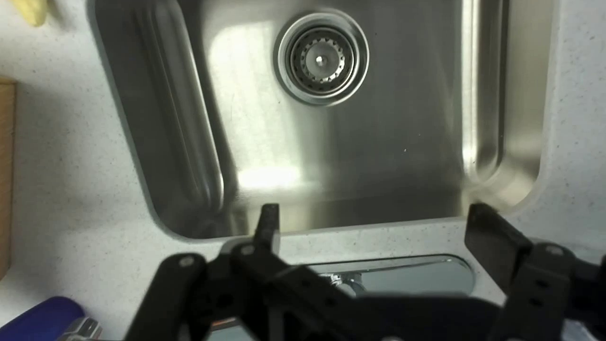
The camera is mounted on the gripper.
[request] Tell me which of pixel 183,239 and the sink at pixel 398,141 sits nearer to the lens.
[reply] Pixel 183,239 is nearer the lens.
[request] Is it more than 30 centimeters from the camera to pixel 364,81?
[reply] Yes
